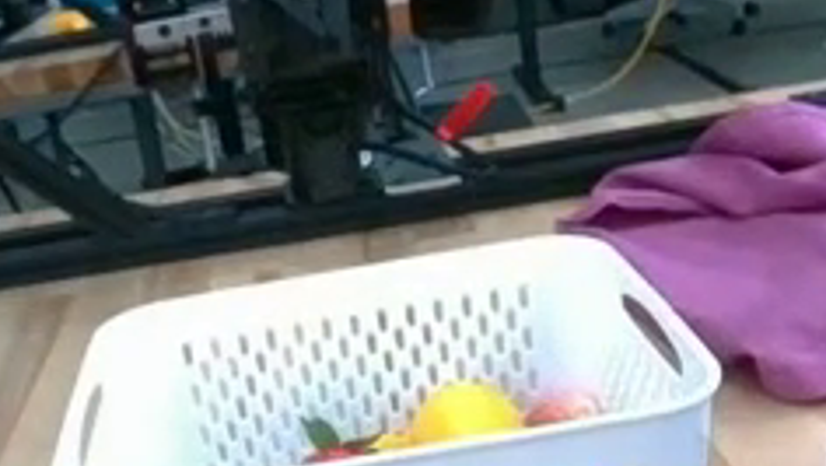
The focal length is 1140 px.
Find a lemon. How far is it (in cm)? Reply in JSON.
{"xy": [463, 411], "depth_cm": 39.4}
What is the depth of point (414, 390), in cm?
45.4
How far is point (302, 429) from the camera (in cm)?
46.0
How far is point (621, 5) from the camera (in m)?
4.065
